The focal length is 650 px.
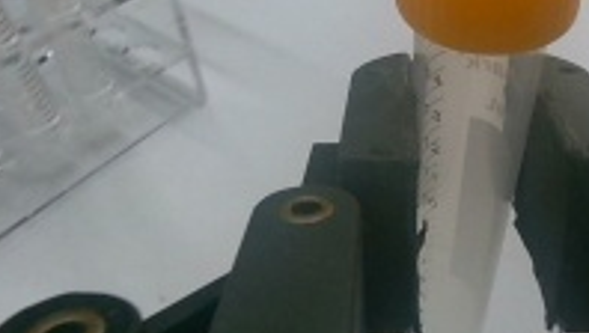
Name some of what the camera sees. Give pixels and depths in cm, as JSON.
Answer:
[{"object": "orange-capped tube", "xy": [471, 108], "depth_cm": 6.7}]

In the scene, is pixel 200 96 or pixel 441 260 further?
pixel 200 96

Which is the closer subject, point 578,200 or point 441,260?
point 578,200

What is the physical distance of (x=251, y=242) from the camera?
70 millimetres

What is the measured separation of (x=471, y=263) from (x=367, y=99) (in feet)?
0.097

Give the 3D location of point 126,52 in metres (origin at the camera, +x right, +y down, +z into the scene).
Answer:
(-0.071, -0.051, 0.297)

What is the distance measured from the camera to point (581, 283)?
0.253ft

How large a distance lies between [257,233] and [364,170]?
1.4 cm

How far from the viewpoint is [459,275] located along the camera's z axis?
0.096 metres

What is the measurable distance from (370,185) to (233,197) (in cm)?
19.8

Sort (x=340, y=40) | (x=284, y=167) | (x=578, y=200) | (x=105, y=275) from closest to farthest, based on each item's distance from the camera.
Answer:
(x=578, y=200), (x=105, y=275), (x=284, y=167), (x=340, y=40)

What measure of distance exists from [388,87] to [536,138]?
2.1 centimetres

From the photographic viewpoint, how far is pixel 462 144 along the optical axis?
7.2cm

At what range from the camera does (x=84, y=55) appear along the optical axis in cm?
26.2

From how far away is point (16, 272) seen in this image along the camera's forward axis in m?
0.261

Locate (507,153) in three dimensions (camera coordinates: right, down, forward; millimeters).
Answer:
(25, -2, 75)

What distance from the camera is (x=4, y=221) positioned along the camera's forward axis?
0.274 metres

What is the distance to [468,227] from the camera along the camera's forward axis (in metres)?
0.086
